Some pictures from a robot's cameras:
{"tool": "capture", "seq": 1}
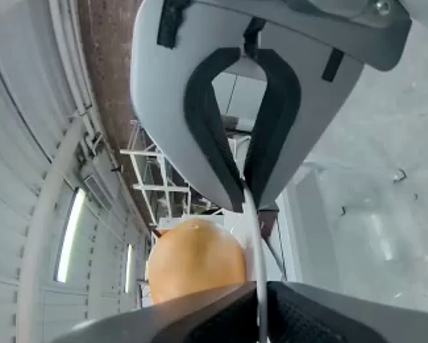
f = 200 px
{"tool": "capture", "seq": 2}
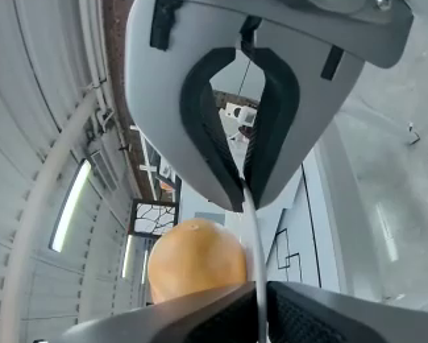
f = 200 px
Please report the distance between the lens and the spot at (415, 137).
Looking through the camera, the spot at (415, 137) is about 66.4 cm away.
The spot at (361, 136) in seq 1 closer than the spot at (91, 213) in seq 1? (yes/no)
Yes.
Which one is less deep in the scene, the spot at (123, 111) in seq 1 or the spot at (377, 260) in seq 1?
Of the spot at (377, 260) in seq 1 and the spot at (123, 111) in seq 1, the one nearer the lens is the spot at (377, 260) in seq 1.
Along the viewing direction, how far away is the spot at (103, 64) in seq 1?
The depth of the spot at (103, 64) in seq 1 is 263.4 cm.
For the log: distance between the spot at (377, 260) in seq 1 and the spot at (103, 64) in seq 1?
As the crow flies, the spot at (377, 260) in seq 1 to the spot at (103, 64) in seq 1 is 370.0 cm.
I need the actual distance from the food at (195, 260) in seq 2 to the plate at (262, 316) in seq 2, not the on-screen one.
Going straight from the food at (195, 260) in seq 2 to the plate at (262, 316) in seq 2 covers 4.3 cm.
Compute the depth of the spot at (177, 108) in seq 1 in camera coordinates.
The range from the camera to the spot at (177, 108) in seq 1 is 8.3 cm.
